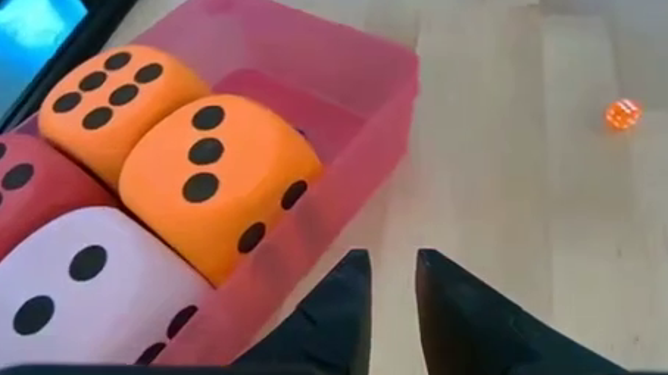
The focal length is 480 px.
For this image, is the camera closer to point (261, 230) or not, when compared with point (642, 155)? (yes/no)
yes
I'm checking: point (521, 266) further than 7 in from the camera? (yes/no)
yes
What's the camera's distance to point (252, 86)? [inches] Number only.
14.7
